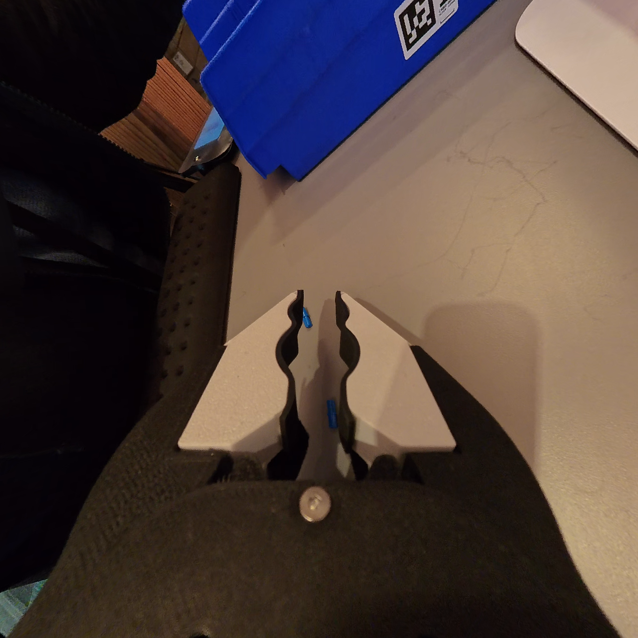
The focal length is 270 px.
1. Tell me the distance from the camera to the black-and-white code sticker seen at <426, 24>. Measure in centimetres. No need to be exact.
~18 centimetres
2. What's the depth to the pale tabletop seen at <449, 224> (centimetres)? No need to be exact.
~16 centimetres
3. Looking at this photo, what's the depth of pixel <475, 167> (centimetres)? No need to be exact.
~16 centimetres
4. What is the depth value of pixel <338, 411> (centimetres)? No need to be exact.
~16 centimetres
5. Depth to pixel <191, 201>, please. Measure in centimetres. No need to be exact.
~32 centimetres
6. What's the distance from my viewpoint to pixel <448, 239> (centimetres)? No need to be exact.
~15 centimetres
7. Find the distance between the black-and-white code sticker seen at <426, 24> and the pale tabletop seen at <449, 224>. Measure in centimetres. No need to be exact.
~14 centimetres
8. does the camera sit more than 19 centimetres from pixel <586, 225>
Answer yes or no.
no
